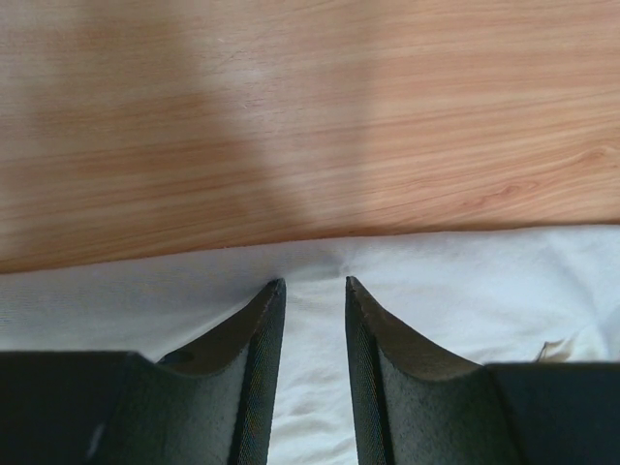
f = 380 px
From the camera, how far is the pale cloth at 436,280? In mm, please.
=> approx. 196 mm
Give me the depth of the spot at pixel 416,416. In mm, please.
=> approx. 52 mm
what is distance of the spot at pixel 31,184 to the camera
In mm, please.
=> approx. 94 mm
Okay, the spot at pixel 420,213 versus the spot at pixel 480,255: which one's closer to the camera?
=> the spot at pixel 420,213
What is the depth value of the spot at pixel 363,21? In mm, please.
=> approx. 108 mm
The spot at pixel 127,196 is how far from the camera? In mm, please.
=> approx. 106 mm
Depth of the spot at pixel 104,210 from the viewer? In mm, please.
=> approx. 105 mm
